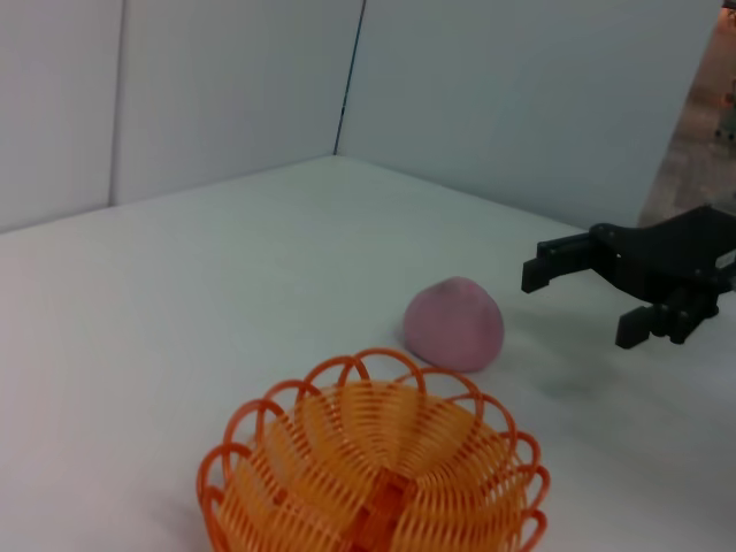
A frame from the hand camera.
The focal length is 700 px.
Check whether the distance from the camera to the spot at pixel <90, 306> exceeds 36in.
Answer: No.
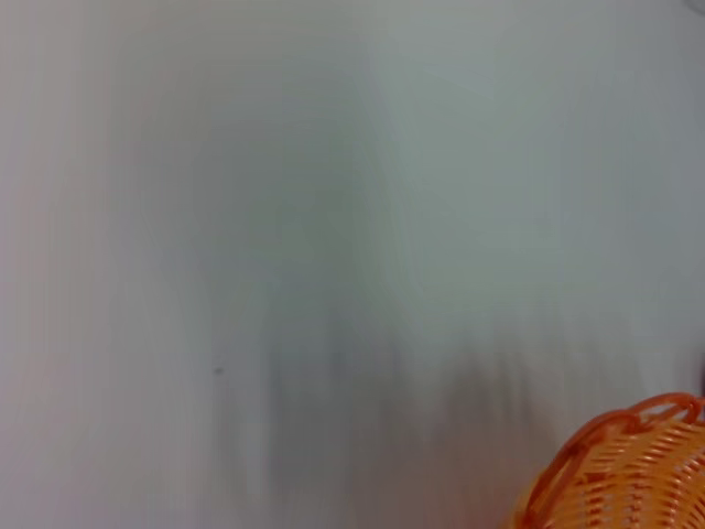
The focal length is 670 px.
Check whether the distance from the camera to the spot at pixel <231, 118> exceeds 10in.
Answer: No.
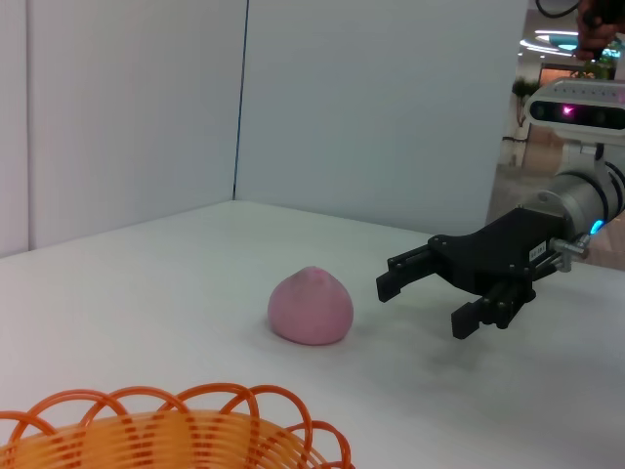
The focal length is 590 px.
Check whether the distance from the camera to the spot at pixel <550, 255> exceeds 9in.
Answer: Yes.
